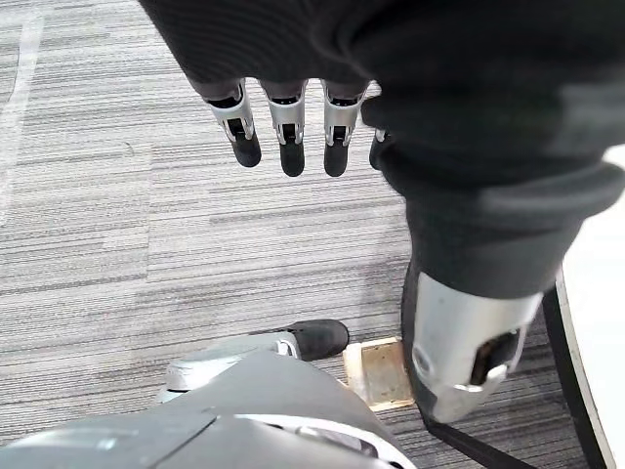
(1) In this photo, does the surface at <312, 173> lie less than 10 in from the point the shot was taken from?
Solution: no
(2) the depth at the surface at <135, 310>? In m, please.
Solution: 0.565 m
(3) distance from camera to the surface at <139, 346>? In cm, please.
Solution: 54.6 cm
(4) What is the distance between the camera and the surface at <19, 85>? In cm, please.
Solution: 70.3 cm
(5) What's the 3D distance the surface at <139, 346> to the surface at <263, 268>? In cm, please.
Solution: 26.5 cm
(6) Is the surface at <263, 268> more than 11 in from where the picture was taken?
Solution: yes
